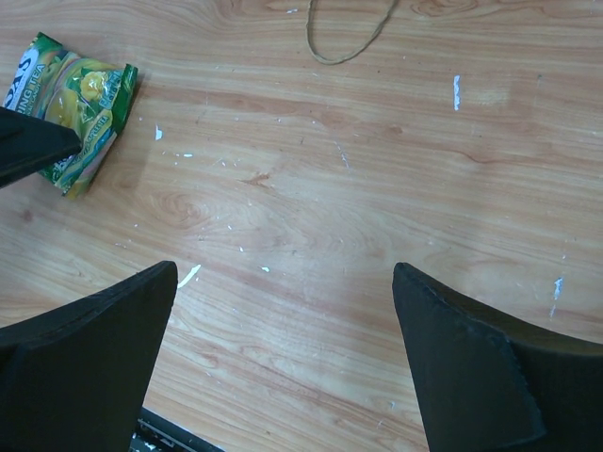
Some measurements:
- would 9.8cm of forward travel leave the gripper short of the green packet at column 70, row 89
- yes
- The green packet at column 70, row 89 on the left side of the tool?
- yes
